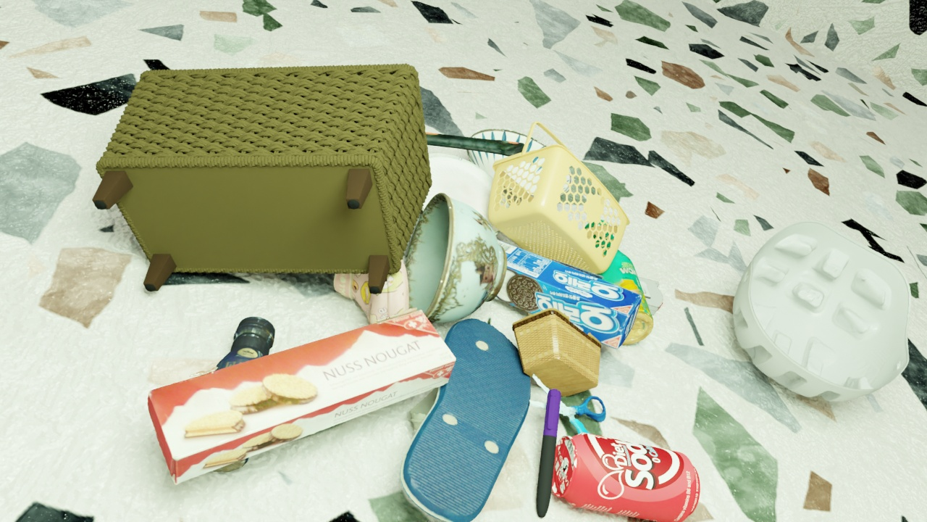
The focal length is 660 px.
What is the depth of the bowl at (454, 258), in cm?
80.9
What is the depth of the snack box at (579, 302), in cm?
86.0
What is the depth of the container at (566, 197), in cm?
92.6
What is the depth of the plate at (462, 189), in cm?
92.3
